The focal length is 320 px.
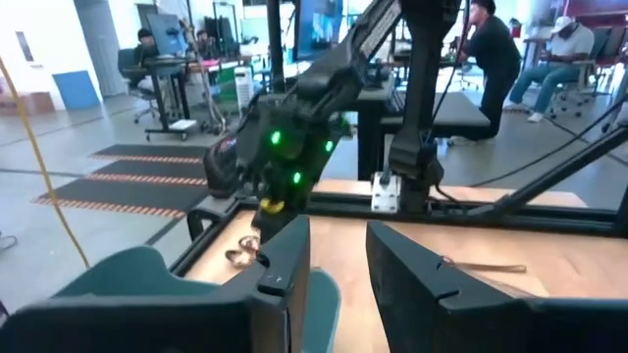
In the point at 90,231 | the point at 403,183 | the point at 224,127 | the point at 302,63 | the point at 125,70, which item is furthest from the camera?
the point at 224,127

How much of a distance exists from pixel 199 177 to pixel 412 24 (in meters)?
2.801

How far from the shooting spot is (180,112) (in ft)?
14.407

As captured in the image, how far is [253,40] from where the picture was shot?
490.3 centimetres

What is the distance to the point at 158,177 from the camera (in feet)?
9.936

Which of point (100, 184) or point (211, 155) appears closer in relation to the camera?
point (211, 155)

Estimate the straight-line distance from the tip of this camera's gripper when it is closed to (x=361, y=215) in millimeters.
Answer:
539

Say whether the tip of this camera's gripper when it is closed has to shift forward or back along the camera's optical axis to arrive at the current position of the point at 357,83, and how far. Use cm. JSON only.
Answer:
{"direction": "forward", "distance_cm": 29.1}

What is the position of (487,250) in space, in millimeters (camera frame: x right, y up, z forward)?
(288, -120, 534)

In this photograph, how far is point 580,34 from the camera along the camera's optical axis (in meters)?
3.467

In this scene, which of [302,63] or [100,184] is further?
[100,184]

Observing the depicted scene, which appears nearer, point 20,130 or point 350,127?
point 350,127

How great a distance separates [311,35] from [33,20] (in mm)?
6101

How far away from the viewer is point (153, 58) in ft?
11.888

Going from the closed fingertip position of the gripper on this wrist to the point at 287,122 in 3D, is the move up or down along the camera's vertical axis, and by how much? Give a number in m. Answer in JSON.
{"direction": "up", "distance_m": 0.085}

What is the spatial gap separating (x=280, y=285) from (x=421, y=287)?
3.0 cm

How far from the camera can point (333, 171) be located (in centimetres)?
280.5

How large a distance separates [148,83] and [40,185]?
1.709m

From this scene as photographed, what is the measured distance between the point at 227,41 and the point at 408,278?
17.148ft

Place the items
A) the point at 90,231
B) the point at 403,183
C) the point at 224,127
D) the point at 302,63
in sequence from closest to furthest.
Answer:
the point at 403,183 → the point at 302,63 → the point at 90,231 → the point at 224,127

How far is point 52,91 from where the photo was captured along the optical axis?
5.303m

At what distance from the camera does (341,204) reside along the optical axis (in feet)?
2.215

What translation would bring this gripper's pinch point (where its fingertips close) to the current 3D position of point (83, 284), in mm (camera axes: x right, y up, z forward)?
(-254, -91, 220)

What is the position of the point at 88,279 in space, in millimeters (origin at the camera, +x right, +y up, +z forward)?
(-242, -107, 334)

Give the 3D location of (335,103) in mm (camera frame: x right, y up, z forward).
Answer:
(22, 91, 381)

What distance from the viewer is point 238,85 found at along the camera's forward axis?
3381mm

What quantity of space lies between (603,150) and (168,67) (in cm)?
410.5
